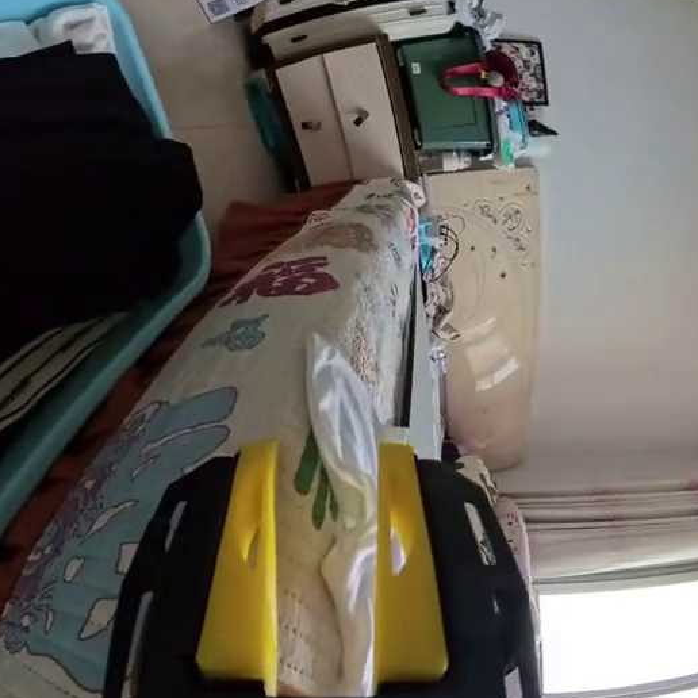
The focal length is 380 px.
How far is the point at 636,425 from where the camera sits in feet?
10.281

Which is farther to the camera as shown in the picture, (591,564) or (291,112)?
(591,564)

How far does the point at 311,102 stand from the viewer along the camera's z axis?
5.903 feet

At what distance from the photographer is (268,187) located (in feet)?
6.305

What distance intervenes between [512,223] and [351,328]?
266.2 centimetres

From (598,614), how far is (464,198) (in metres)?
3.649

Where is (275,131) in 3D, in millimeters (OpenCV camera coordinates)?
(-371, -1189, 1896)

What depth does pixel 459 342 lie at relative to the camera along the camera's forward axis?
310.2 centimetres

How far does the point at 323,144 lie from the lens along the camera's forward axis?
189.8 cm

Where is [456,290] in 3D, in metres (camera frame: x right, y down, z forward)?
(0.825, -0.471, 2.899)

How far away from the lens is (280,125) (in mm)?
1878

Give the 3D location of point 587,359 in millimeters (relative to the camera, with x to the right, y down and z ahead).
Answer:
(2109, -3, 3020)

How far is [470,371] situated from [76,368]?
10.390ft

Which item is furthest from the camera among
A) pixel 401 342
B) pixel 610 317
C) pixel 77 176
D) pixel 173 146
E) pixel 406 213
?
pixel 610 317

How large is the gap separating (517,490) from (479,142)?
3.053 m

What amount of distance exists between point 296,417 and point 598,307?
3.314m

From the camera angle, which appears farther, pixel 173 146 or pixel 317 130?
pixel 317 130

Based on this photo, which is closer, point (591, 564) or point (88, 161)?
point (88, 161)

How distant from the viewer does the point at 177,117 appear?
123.9 cm

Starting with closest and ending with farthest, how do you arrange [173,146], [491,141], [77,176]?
[77,176] → [173,146] → [491,141]

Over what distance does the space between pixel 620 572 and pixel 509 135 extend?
3.693 m

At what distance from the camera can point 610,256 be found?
102.19 inches

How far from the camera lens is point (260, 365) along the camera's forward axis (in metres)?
0.347
